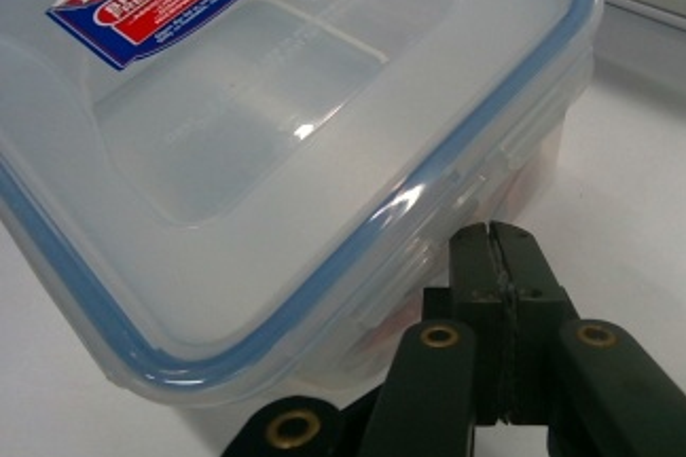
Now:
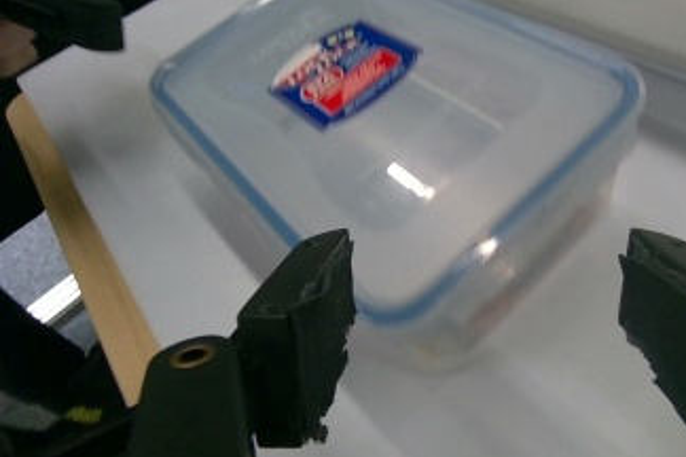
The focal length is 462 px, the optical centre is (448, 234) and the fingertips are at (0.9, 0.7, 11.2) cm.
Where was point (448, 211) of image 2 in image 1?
[309, 179]
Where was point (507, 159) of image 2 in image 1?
[401, 100]
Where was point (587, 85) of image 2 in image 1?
out of view
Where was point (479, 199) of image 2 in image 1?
[359, 162]
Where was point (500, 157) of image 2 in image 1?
[391, 97]
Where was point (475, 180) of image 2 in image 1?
[352, 133]
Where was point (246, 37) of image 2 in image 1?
out of view
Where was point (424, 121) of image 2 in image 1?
[275, 51]
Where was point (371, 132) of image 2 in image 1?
[194, 66]
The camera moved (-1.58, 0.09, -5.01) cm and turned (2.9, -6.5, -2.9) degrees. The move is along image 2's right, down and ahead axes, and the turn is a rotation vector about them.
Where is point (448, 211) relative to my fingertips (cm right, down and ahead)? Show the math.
Match in image 1: (309, 179)
Lens distortion: small
Corrected for the turn = (309, 179) rotated by (-2.9, 6.5, 2.9) degrees = (367, 198)
Parallax in x = 367 - 448 = -81 px
Pixels from centre = 367 - 448 = -81 px
Depth = (focal length * move right - pixels from centre * move ahead) / parallax = (462 * (-1.58) - (-81) * (-5.01)) / (-81) = (-729.96 - 405.81) / (-81) = -1135.77 / (-81) = 14.0 cm
Right of the camera = (x - centre x) * depth / focal length = (448 - 448) * 14.0 / 462 = 0.0 cm
Down from the camera = (y - centre y) * depth / focal length = (211 - 234) * 14.0 / 462 = -0.7 cm
Offset = (right, down, depth) - fingertips = (0.0, -0.7, 14.0) - (0.9, 0.7, 11.2) = (-0.9, -1.4, 2.8) cm
Between the fingers? no
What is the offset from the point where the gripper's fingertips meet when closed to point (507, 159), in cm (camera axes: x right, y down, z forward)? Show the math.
Match in image 1: (401, 100)
Lens distortion: small
Corrected for the turn = (401, 100) rotated by (-2.9, 6.5, 2.9) degrees = (460, 125)
Parallax in x = 460 - 507 = -47 px
Pixels from centre = 460 - 448 = 12 px
Depth = (focal length * move right - pixels from centre * move ahead) / parallax = (462 * (-1.58) - 12 * (-5.01)) / (-47) = (-729.96 - (-60.12)) / (-47) = -669.84 / (-47) = 14.3 cm
Right of the camera = (x - centre x) * depth / focal length = (507 - 448) * 14.3 / 462 = 1.8 cm
Down from the camera = (y - centre y) * depth / focal length = (159 - 234) * 14.3 / 462 = -2.3 cm
Offset = (right, down, depth) - fingertips = (1.8, -2.3, 14.3) - (0.9, 0.7, 11.2) = (0.9, -3.0, 3.1) cm
Between the fingers? no
